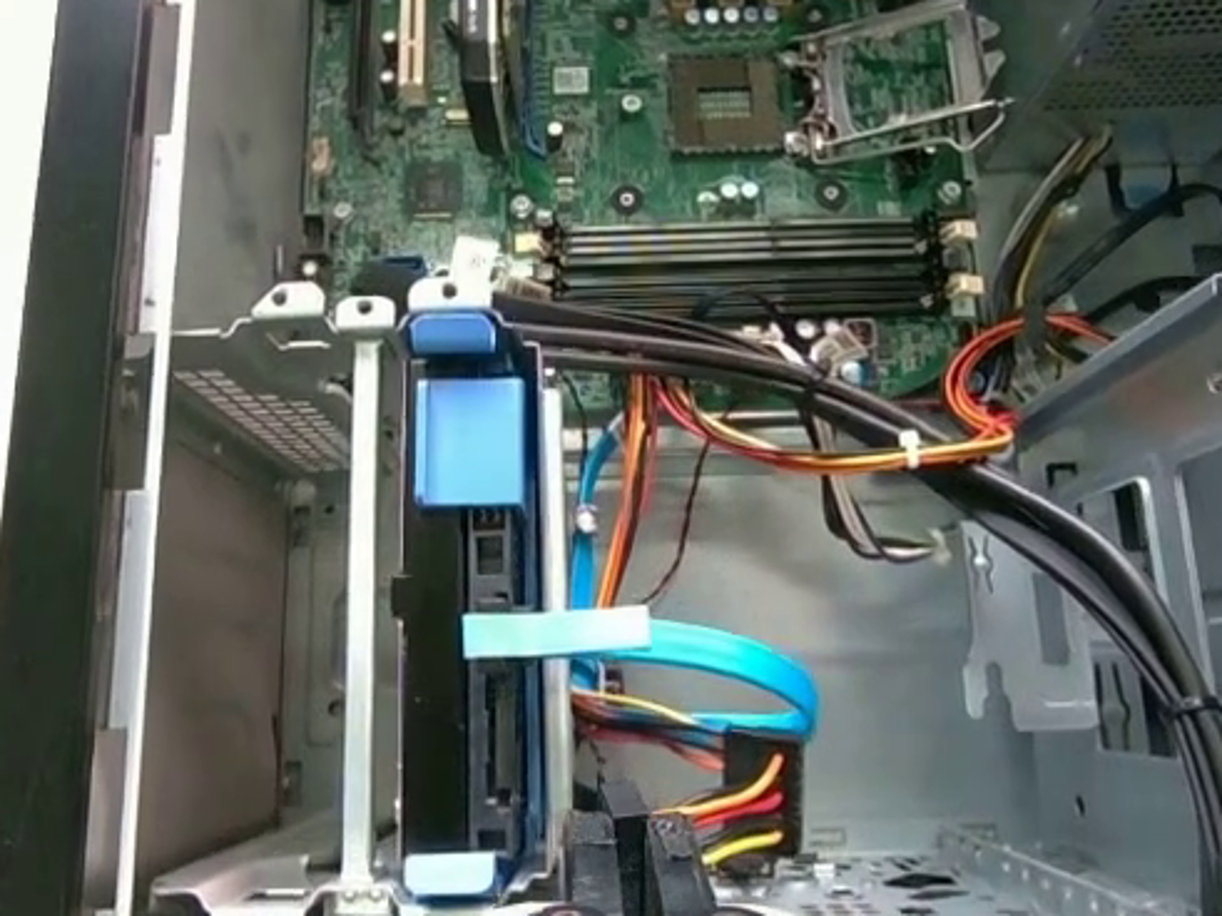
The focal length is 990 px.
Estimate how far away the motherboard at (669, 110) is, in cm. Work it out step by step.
Real span ≈ 24.8 cm
Endpoints: (309, 89), (974, 129)
Span in pixels = √((974 − 309)² + (129 − 89)²) = 666 px
Distance = focal length × real span / span in pixels = 990 × 24.8 / 666 = 36.9 cm
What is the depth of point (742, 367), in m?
0.28
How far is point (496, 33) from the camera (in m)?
0.30
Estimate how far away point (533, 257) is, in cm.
34.5
